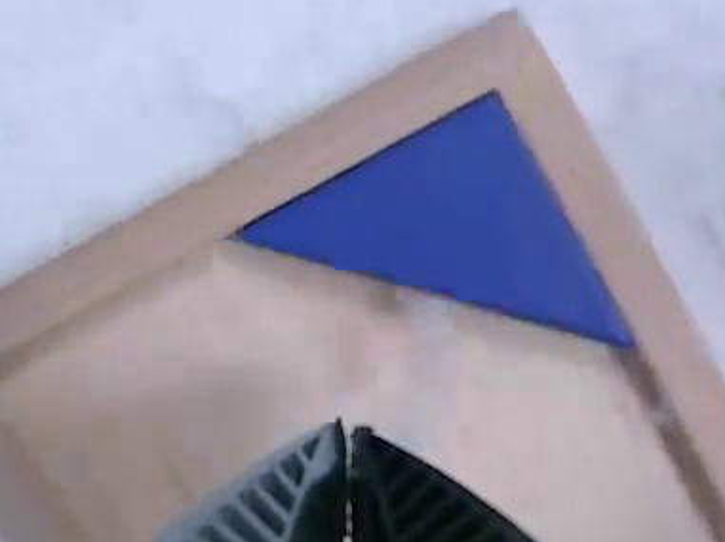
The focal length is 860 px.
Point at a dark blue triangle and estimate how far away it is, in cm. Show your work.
Location: (453, 215)
Edges: (434, 294), (489, 94)
Size in the image = √((489 − 434)² + (294 − 94)²) = 207 px
Actual size ≈ 3.2 cm
Depth = focal length × actual size ÷ size in the image = 860 × 3.2 ÷ 207 = 13.3 cm
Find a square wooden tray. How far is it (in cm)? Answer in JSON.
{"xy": [661, 322], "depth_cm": 13.9}
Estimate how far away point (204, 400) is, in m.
0.147
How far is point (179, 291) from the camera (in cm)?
14.4
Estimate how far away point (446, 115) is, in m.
0.134
